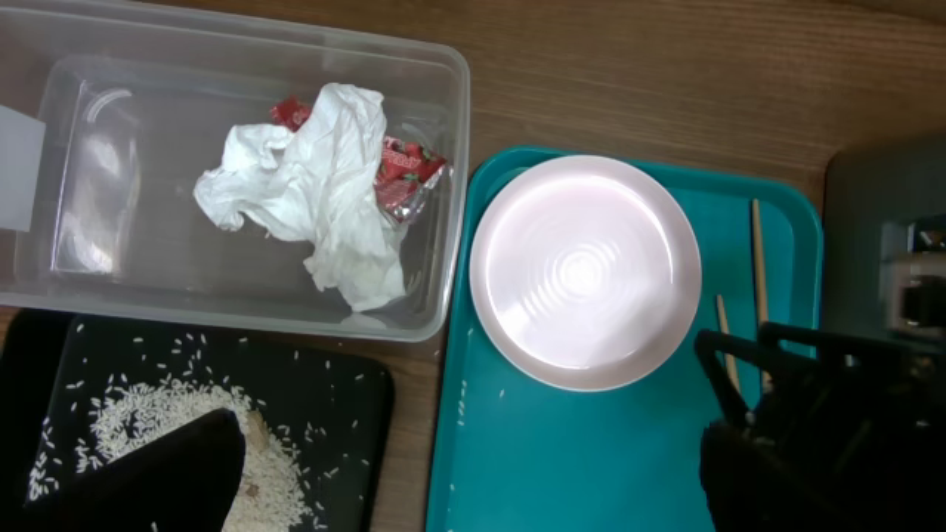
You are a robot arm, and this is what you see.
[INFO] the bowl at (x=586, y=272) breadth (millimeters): 186
